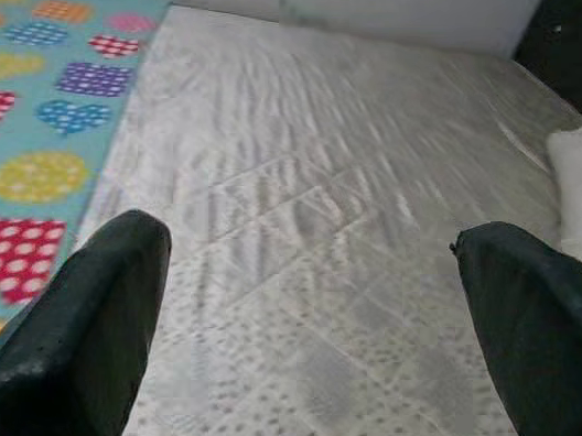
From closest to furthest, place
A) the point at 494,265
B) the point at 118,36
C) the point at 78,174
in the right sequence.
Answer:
1. the point at 494,265
2. the point at 78,174
3. the point at 118,36

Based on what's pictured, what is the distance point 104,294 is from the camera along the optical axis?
0.218 feet

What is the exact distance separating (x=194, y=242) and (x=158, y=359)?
0.18m

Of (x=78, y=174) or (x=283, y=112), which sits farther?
(x=283, y=112)

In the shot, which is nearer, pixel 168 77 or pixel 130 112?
pixel 130 112

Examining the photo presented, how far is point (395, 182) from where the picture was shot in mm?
816

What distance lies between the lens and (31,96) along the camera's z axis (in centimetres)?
80.0

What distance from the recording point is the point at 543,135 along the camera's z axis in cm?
112.0

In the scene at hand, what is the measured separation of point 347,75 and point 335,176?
18.81 inches

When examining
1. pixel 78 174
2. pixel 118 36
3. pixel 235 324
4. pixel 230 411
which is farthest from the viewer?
pixel 118 36

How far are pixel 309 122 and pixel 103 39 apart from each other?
528 mm

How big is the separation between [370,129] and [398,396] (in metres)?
0.60

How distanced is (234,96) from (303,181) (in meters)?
0.30

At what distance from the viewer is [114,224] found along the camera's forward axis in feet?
0.29

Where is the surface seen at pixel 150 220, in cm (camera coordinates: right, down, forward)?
(-2.9, 0.1, 9.4)

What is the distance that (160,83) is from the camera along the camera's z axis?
0.93 m

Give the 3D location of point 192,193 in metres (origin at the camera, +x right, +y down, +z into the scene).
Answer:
(-0.149, -0.037, 0.682)

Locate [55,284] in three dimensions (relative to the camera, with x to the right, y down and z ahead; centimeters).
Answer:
(-3.5, 1.0, 6.7)

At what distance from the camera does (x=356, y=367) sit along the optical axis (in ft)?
1.66

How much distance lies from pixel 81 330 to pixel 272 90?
98.9 centimetres

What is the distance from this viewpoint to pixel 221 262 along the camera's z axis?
0.59 m

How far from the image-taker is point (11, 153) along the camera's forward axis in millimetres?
674
